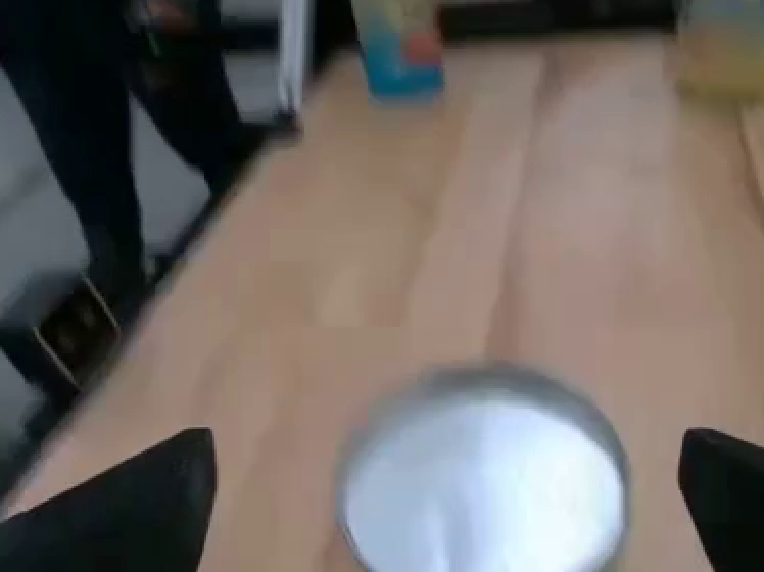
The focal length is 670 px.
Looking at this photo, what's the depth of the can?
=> 15.2 centimetres
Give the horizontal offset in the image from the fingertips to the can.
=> 1.0 centimetres right
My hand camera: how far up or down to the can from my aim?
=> 3.3 centimetres down
